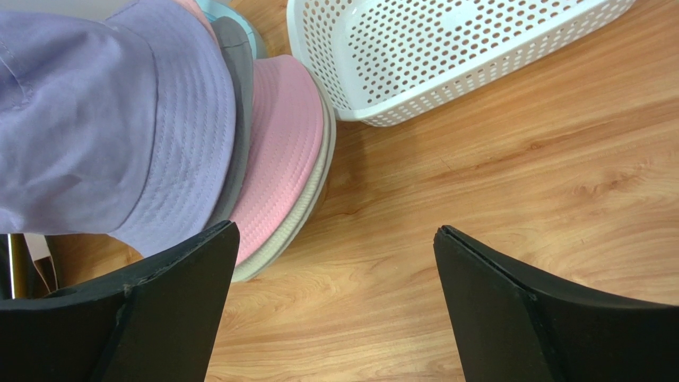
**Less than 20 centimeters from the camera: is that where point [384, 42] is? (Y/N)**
N.

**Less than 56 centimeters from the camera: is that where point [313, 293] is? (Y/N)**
Y.

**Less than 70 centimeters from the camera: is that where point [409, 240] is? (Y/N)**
Y.

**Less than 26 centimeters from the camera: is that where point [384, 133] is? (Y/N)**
N.

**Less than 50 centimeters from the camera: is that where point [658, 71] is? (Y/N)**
Y.

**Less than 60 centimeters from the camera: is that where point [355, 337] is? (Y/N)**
Y.

